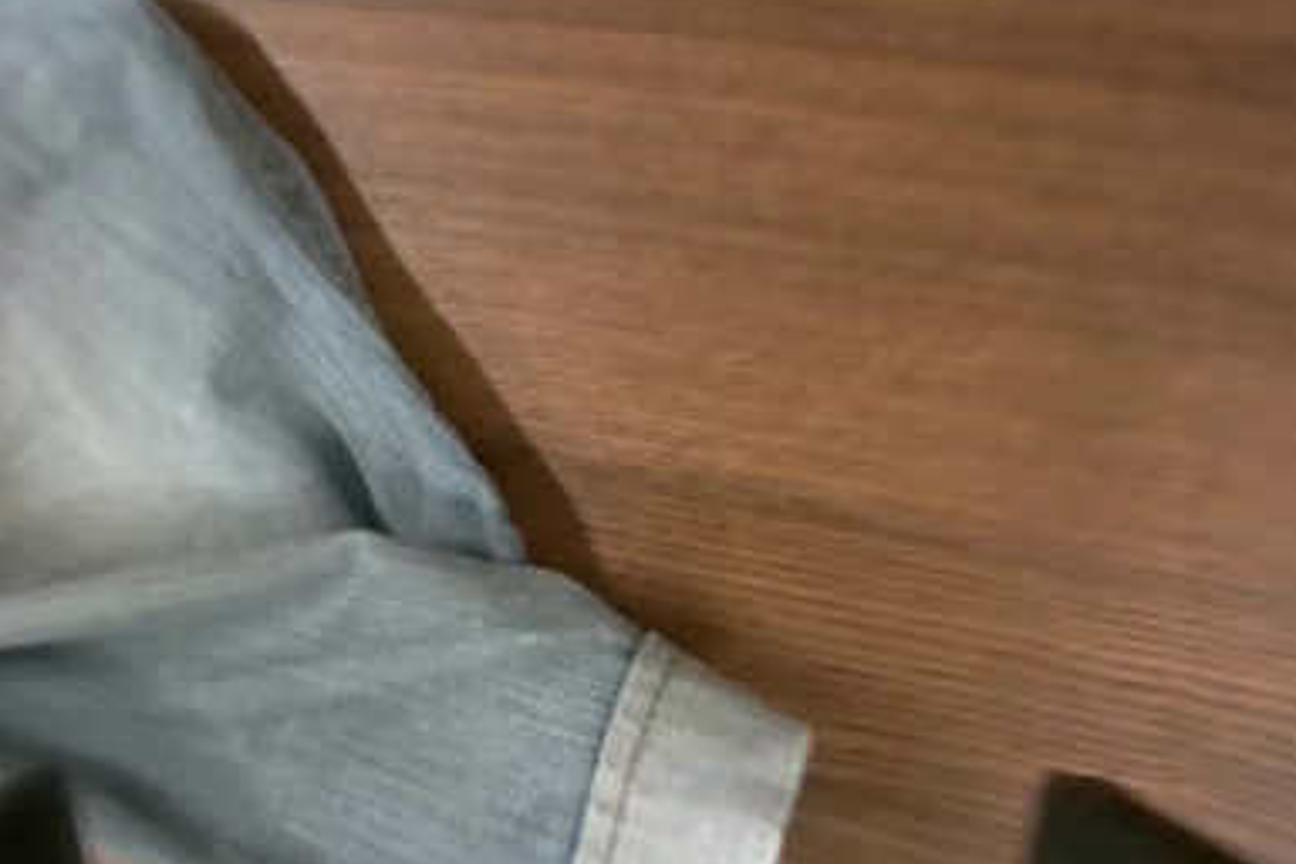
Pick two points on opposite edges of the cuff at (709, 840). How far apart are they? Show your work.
Real size ~ 3.6 cm
Endpoints: (588, 812), (776, 856)
Size in pixels = sqrt((776 - 588)**2 + (856 - 812)**2) = 193 px
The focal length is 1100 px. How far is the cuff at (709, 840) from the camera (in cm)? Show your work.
Depth = focal length * real size / size in pixels = 1100 * 3.6 / 193 = 20.5 cm
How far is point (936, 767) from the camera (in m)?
0.226
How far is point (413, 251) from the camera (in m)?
0.255
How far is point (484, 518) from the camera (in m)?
0.240
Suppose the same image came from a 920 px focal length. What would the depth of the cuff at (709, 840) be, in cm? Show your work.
Depth = focal length * real size / size in pixels = 920 * 3.6 / 193 = 17.2 cm
